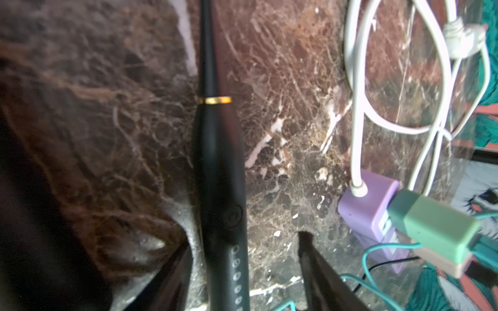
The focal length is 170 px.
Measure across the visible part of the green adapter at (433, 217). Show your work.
Real size: about 3.8 cm
Opposite edges: (421, 244), (441, 203)
Apparent size = sqrt((441 - 421)^2 + (244 - 203)^2) = 46 px
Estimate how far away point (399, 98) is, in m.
0.195
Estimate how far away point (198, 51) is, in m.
0.079
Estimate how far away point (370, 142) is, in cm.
18.0
